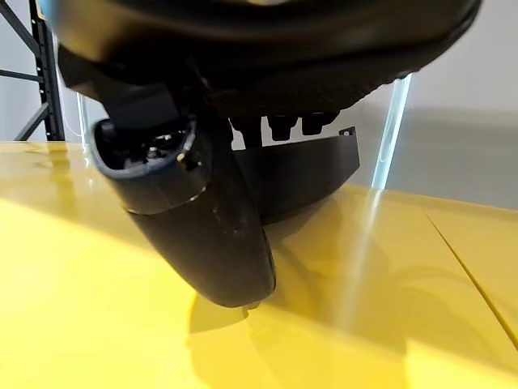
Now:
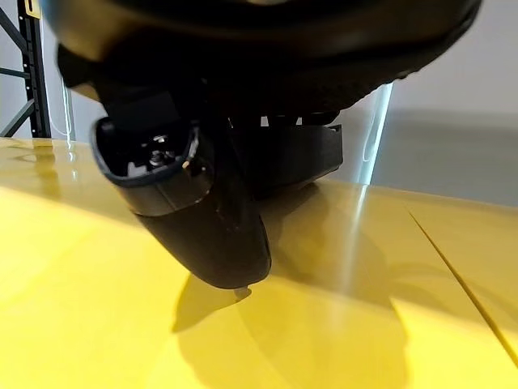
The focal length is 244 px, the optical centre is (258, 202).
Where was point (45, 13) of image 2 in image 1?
on the gripper
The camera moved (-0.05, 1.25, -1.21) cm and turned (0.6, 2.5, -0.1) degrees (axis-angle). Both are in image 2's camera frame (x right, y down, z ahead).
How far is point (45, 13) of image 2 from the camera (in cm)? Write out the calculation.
In image 1: it moves with the camera, so can't triangulate
Estimated depth ≈ 4.7 cm
